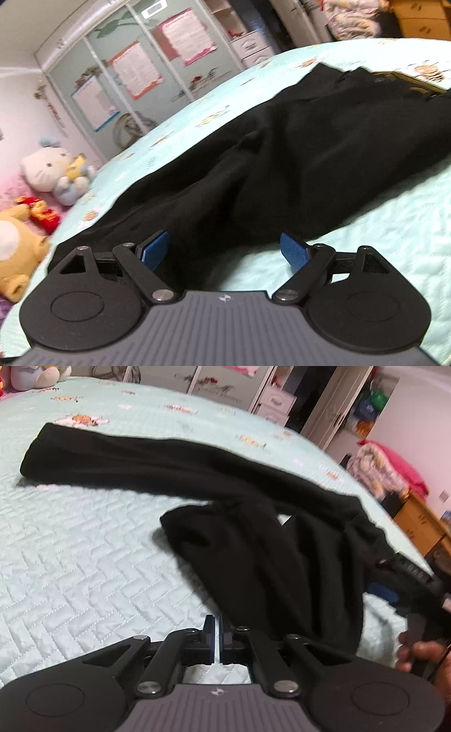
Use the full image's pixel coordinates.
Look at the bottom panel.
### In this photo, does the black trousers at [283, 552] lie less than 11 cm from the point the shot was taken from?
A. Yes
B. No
B

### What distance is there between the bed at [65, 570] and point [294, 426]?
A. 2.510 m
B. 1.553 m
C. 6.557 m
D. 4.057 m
D

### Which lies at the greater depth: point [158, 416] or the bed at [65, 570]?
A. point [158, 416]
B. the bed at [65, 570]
A

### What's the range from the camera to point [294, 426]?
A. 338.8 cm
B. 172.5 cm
A

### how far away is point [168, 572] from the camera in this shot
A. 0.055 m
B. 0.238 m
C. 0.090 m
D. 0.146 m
B

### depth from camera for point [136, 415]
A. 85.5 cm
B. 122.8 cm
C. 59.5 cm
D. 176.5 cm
C

